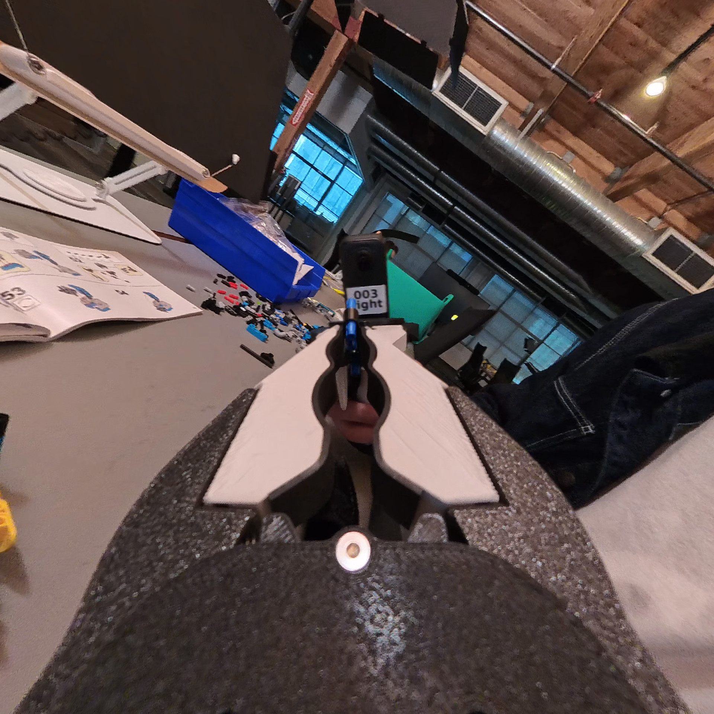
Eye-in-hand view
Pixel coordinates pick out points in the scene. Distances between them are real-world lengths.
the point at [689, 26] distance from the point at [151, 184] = 4.87 m
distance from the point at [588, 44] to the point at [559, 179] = 1.01 m
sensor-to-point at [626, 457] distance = 0.28 m
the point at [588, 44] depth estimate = 2.32 m
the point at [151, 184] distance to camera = 3.43 m
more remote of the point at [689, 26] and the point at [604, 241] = The point at [604, 241]
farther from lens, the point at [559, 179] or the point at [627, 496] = The point at [559, 179]
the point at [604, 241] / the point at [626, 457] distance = 4.10 m
